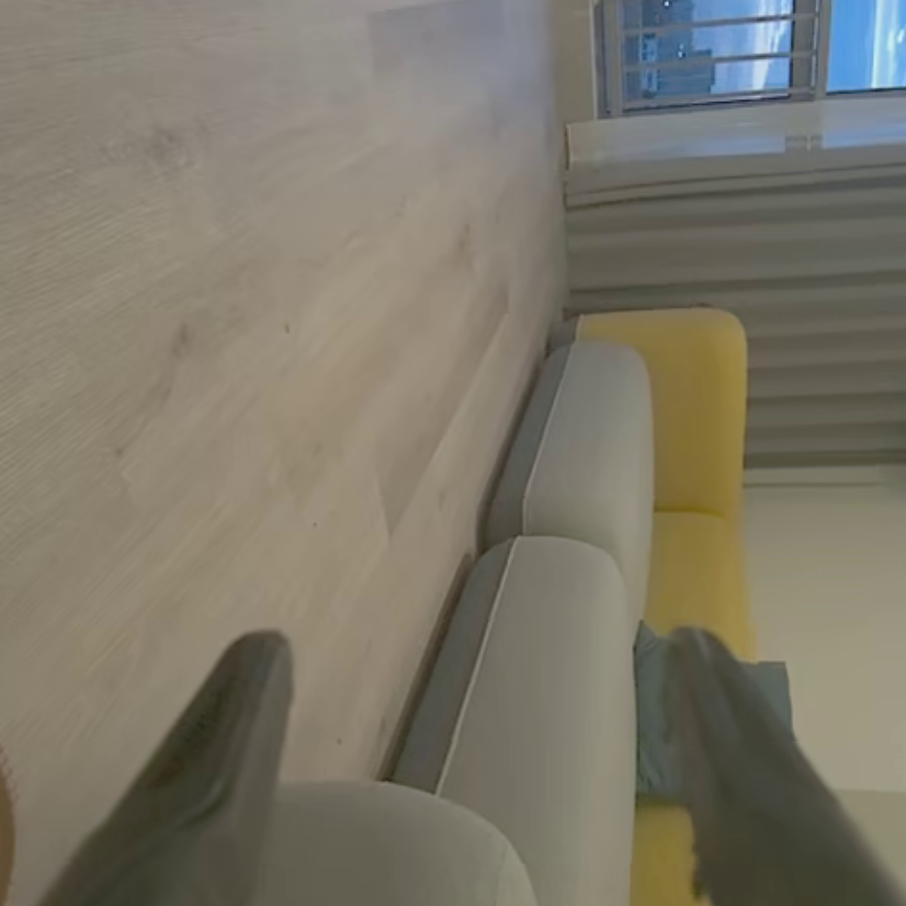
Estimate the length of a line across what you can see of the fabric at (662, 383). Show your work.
Actual size: about 67.4 cm
Edges: (662, 311), (662, 510)
Size in the image = 510 - 311 = 199 px
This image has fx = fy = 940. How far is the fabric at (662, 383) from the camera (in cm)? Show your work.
Depth = focal length * actual size / size in the image = 940 * 67.4 / 199 = 318.4 cm
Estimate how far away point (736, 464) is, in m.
3.20
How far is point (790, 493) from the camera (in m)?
4.00
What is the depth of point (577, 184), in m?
3.64
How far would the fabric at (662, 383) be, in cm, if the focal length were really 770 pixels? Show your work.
Depth = focal length * actual size / size in the image = 770 * 67.4 / 199 = 260.8 cm
